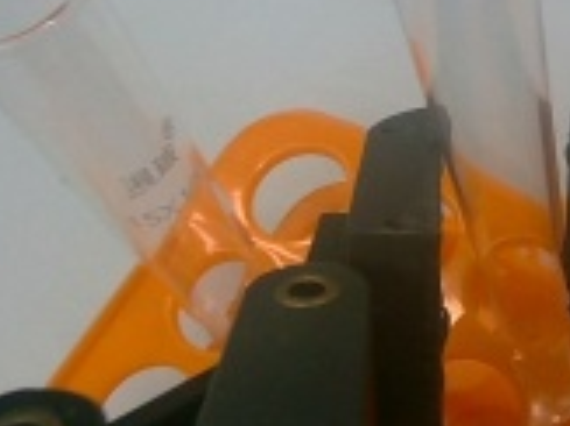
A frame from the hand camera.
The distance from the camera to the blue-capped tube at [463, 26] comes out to 7cm.
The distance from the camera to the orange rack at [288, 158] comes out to 15cm.
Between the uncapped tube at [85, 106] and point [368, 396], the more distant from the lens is the uncapped tube at [85, 106].
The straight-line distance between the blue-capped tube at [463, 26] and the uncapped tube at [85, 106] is 4cm.
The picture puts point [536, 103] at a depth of 8cm.
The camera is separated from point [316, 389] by 6cm.
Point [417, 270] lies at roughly 8cm from the camera.
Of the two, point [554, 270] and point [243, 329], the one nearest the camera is point [243, 329].
